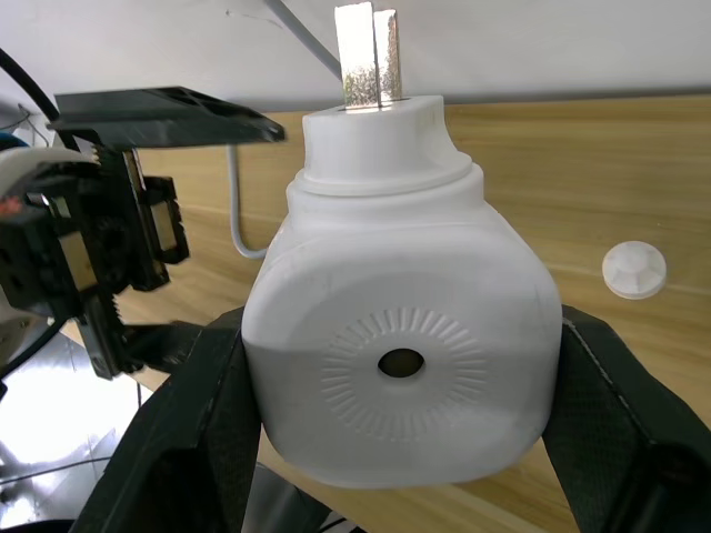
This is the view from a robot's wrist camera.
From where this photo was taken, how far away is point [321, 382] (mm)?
approx. 78 millimeters
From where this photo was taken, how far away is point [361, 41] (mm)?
approx. 69 millimeters
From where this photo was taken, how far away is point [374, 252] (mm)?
approx. 69 millimeters
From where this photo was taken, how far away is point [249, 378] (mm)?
approx. 80 millimeters
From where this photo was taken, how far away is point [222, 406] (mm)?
approx. 66 millimeters
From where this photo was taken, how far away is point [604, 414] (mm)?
approx. 65 millimeters
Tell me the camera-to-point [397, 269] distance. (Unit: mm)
approx. 69 millimeters
